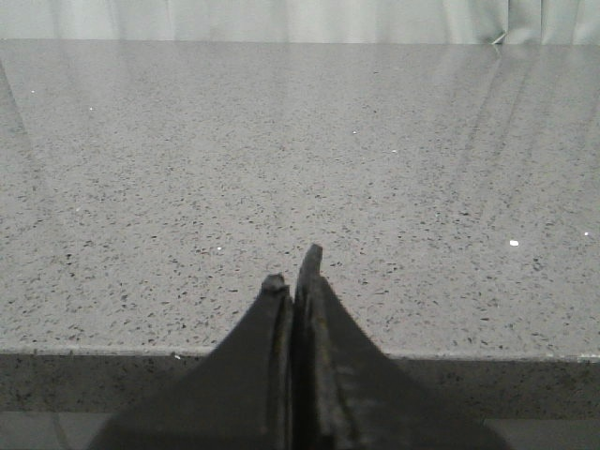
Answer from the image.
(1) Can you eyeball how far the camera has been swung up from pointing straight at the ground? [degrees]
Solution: 58
